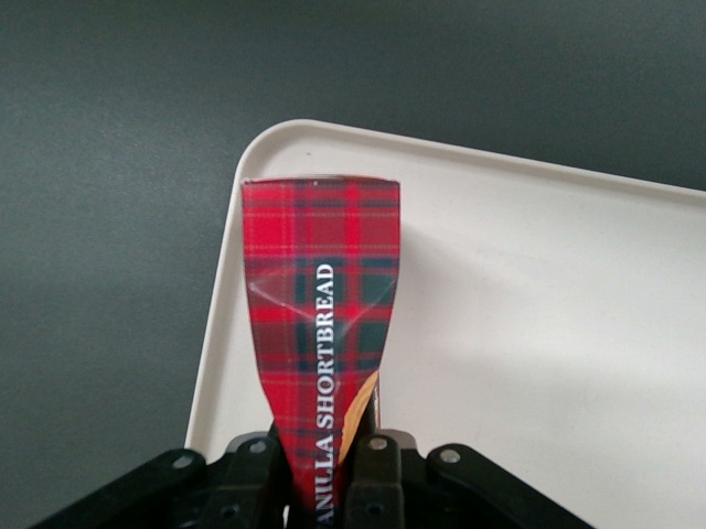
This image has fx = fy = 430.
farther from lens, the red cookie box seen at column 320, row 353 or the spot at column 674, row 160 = spot at column 674, row 160
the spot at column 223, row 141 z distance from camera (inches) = 9
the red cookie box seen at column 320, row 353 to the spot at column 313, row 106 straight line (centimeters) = 17
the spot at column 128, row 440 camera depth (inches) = 9
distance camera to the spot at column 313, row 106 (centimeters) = 23
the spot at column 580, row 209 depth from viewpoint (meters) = 0.23
